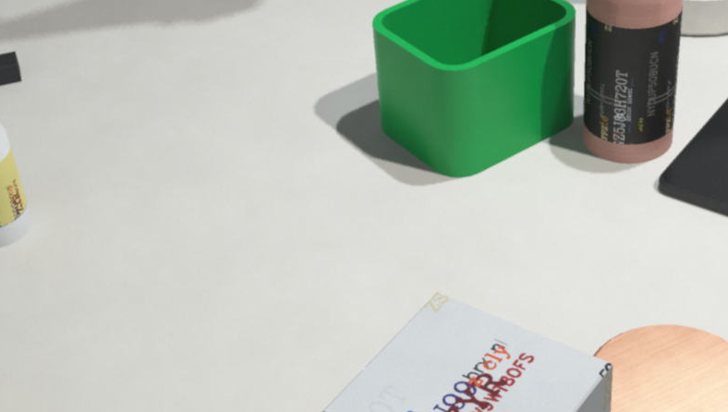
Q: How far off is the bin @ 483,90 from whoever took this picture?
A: 82.8 centimeters, roughly.
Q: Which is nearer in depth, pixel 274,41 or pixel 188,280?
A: Pixel 188,280 is the nearer one.
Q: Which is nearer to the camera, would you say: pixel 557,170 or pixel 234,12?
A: Should be pixel 557,170.
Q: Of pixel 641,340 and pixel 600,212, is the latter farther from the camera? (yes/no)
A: Yes.
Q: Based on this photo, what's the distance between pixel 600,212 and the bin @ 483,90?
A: About 10.4 centimeters.
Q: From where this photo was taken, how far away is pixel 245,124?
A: Maybe 92.9 centimeters.
